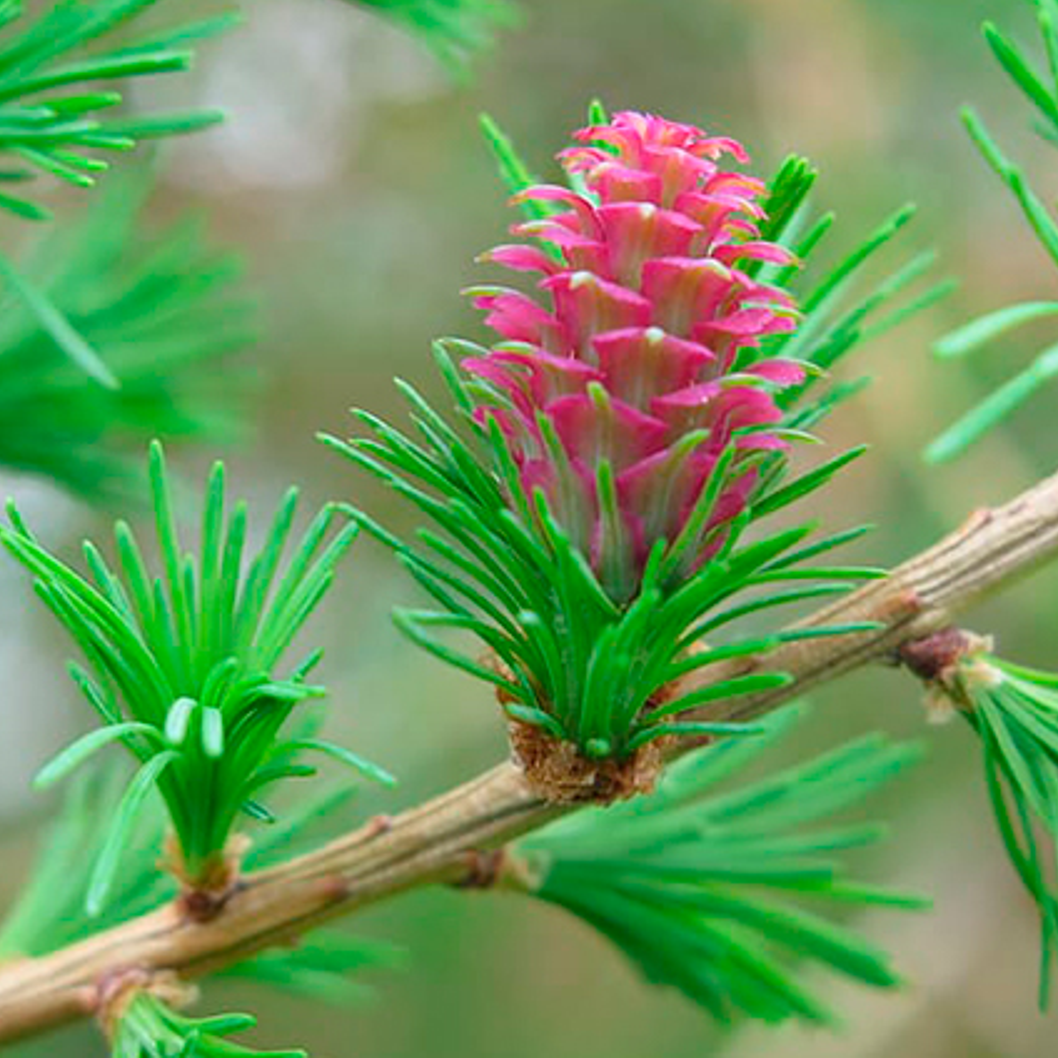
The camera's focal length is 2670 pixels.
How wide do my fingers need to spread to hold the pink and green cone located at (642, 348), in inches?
approximately 0.4 inches

